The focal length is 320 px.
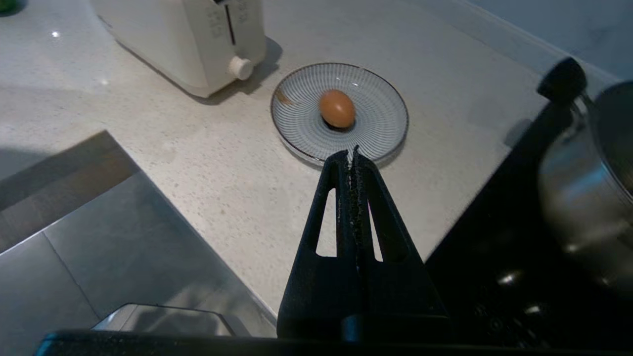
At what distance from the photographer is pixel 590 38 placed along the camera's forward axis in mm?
489

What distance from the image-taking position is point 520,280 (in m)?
0.325

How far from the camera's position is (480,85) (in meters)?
0.502

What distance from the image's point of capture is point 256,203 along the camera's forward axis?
1.182 ft

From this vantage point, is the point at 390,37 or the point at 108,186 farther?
the point at 390,37

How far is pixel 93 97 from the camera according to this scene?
0.410 meters

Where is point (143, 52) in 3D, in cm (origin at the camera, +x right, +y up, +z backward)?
(-22.9, 16.8, -41.8)

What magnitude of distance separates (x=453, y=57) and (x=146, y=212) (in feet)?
1.700

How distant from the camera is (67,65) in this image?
17.21 inches

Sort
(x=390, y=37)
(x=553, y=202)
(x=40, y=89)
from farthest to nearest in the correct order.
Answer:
(x=390, y=37) > (x=40, y=89) > (x=553, y=202)

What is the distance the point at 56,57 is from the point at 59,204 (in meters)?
0.242

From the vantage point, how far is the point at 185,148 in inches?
15.36

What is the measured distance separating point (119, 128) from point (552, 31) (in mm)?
667

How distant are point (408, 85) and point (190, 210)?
0.359m

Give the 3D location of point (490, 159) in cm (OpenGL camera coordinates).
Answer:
(23.2, 2.7, -42.1)

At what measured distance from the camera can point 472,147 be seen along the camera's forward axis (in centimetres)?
42.9

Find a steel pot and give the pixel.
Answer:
(588,197)

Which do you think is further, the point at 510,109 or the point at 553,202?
the point at 510,109
